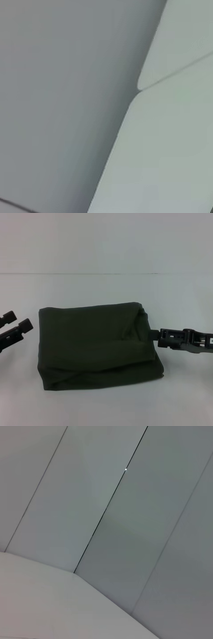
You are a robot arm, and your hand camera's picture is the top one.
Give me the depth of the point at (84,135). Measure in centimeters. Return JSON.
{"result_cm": 91.1}
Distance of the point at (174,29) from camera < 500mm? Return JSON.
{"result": false}
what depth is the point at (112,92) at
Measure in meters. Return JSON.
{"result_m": 0.933}
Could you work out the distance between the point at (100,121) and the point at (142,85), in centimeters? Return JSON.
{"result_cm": 9.3}
